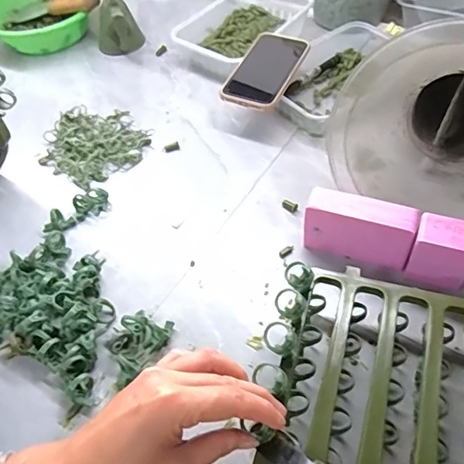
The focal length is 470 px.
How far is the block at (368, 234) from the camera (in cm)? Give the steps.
Opposite edges: (304, 214), (414, 240)
Physical size across the view: about 11.9 cm
Size in the image = sqrt((414 - 304)^2 + (240 - 214)^2) = 113 px
Depth = focal length * physical size / size in the image = 470 * 11.9 / 113 = 49.5 cm
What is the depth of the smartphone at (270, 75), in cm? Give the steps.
Opposite edges: (284, 35), (241, 105)
Physical size across the view: about 11.3 cm
Size in the image = sqrt((284 - 241)^2 + (105 - 35)^2) = 82 px
Depth = focal length * physical size / size in the image = 470 * 11.3 / 82 = 64.8 cm
